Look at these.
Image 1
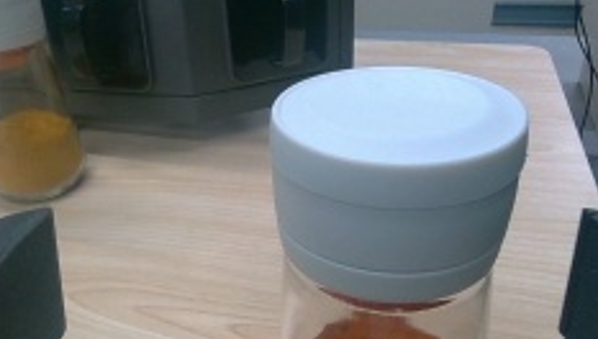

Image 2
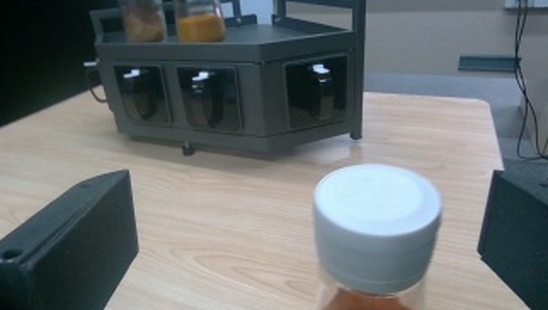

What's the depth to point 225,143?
about 55.0cm
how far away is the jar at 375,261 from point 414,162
about 36.6cm
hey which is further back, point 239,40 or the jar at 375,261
point 239,40
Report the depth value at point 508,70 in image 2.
about 154.5cm
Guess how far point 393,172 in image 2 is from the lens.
about 20.5cm
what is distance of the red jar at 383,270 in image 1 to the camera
about 14.1cm
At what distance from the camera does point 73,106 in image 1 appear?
about 50.1cm
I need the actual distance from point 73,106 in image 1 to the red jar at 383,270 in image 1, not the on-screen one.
about 43.4cm
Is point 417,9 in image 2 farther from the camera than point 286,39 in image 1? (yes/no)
yes
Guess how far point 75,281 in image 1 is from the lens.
about 32.6cm
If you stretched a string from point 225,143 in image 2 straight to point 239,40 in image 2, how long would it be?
about 17.2cm
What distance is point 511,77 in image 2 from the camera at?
about 154.7cm
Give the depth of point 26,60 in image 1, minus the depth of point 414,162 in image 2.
-13.7cm
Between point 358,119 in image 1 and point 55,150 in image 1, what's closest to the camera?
point 358,119 in image 1
